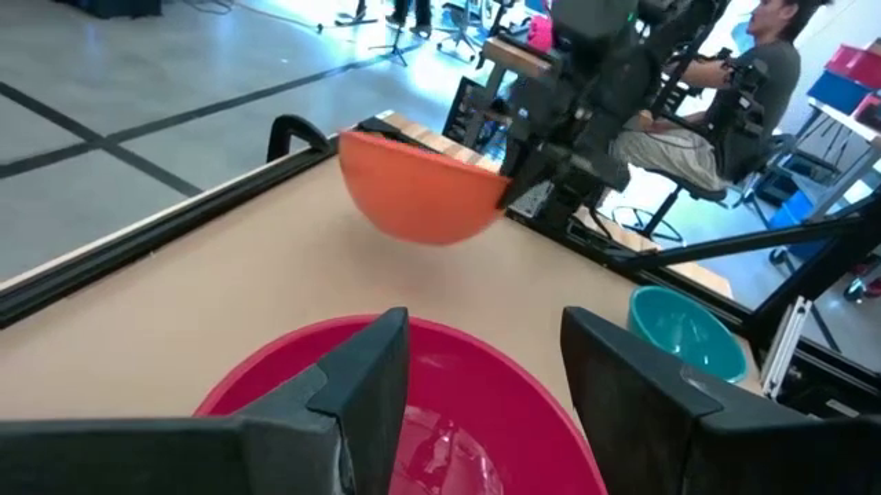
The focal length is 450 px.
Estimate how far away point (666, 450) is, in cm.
6.4
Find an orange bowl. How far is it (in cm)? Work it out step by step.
Location: (423, 194)
Opposite edges: (342, 174), (497, 218)
Size in pixels = √((497 − 342)² + (218 − 174)²) = 161 px
Real size ≈ 17.5 cm
Depth = focal length × real size / size in pixels = 450 × 17.5 / 161 = 48.9 cm
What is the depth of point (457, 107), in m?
2.778
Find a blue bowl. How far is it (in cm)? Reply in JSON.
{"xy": [668, 318], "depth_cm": 62.8}
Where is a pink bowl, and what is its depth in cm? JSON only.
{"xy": [493, 442], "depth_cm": 35.8}
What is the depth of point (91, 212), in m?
1.628
